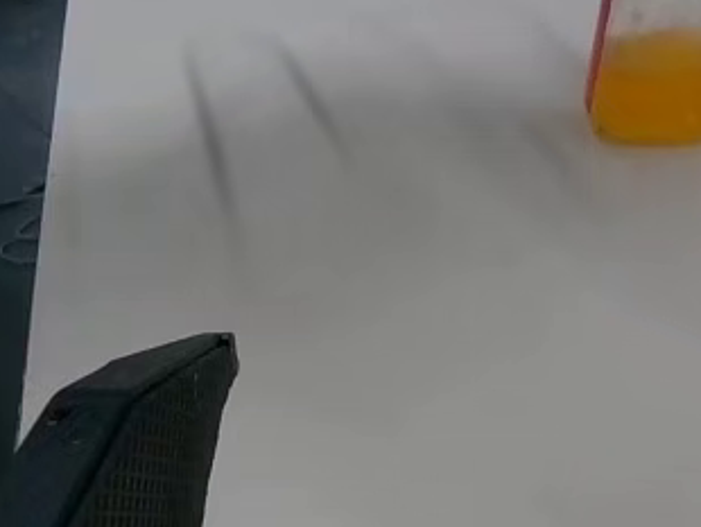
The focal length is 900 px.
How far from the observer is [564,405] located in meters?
0.256

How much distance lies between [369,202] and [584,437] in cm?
13.2

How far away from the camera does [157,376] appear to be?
3.35 inches

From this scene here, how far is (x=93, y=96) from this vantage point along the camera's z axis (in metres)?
0.409

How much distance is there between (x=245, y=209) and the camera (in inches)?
13.36

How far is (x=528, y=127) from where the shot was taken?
0.374 m

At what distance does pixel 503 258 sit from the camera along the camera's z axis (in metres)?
0.310

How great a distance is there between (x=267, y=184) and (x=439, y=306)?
9.6 centimetres

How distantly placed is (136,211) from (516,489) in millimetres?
182

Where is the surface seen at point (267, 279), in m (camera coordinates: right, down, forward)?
(-0.028, 0.006, 0.309)

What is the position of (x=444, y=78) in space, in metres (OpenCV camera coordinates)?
(0.044, -0.085, 0.410)

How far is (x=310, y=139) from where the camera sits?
375 mm

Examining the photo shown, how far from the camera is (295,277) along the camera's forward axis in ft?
1.014

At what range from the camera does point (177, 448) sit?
0.086 m

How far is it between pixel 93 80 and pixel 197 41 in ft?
0.179

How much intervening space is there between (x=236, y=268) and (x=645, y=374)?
0.465 feet

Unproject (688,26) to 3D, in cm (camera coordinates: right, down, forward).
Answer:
(12.8, -9.0, 32.6)

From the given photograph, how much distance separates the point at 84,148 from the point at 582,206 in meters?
0.202
